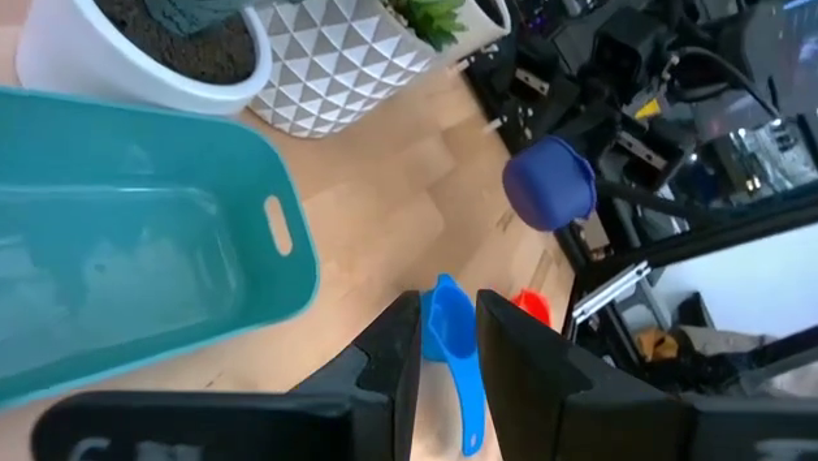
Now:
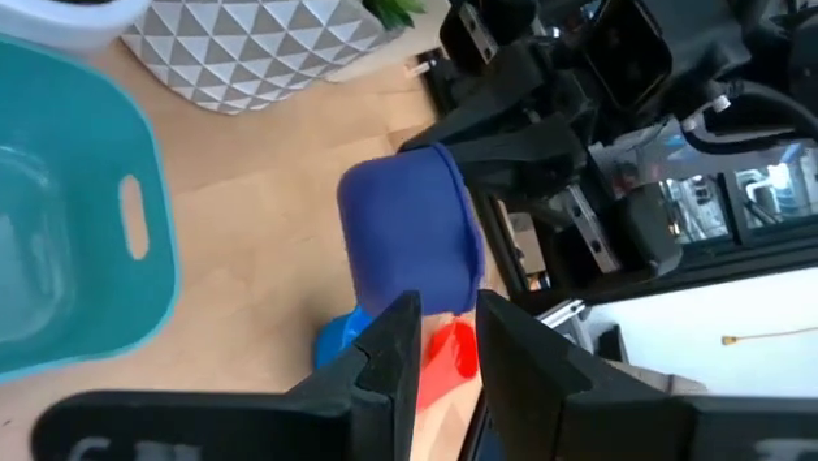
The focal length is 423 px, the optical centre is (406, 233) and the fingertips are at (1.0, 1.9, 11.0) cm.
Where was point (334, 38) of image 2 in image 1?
[397, 66]
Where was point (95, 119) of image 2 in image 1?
[245, 158]
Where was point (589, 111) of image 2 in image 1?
[611, 91]
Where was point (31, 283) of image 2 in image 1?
[214, 280]
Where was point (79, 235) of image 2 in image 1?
[241, 243]
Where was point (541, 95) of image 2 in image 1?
[582, 96]
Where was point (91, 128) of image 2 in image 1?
[242, 165]
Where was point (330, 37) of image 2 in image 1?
[394, 66]
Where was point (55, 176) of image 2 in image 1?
[220, 203]
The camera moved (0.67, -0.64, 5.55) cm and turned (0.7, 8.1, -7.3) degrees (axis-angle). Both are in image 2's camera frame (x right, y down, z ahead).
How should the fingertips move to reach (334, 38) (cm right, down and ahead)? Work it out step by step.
Match in image 1: (397, 66)
Lens distortion: small
With the camera's turn undone = (397, 66) rotated by (-0.7, -8.1, 7.3) degrees = (358, 67)
Parallax in y = 67 - 38 = 29 px
Pixels from centre = 67 - 233 = -166 px
Depth = (focal length * move down - pixels from centre * move ahead) / parallax = (423 * (-0.64) - (-166) * 5.55) / 29 = (-270.72 - (-921.3)) / 29 = 650.58 / 29 = 22.4 cm
Right of the camera = (x - centre x) * depth / focal length = (334 - 406) * 22.4 / 423 = -3.8 cm
Down from the camera = (y - centre y) * depth / focal length = (38 - 233) * 22.4 / 423 = -10.3 cm
Offset = (right, down, depth) - fingertips = (-3.8, -10.3, 22.4) - (1.0, 1.9, 11.0) = (-4.8, -12.2, 11.4) cm
Would closing now pinch that exact spot? no
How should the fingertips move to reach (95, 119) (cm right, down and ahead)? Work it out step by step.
Match in image 1: (245, 158)
Lens distortion: small
With the camera's turn undone = (245, 158) rotated by (-0.7, -8.1, 7.3) degrees = (184, 134)
Parallax in x = 184 - 95 = 89 px
Pixels from centre = 184 - 406 = -222 px
Depth = (focal length * move right - pixels from centre * move ahead) / parallax = (423 * 0.67 - (-222) * 5.55) / 89 = (283.41 - (-1232.1)) / 89 = 1515.51 / 89 = 17.0 cm
Right of the camera: about -12.7 cm
Down from the camera: about -4.7 cm
Offset = (right, down, depth) - fingertips = (-12.7, -4.7, 17.0) - (1.0, 1.9, 11.0) = (-13.7, -6.6, 6.0) cm
Would closing now pinch that exact spot? no
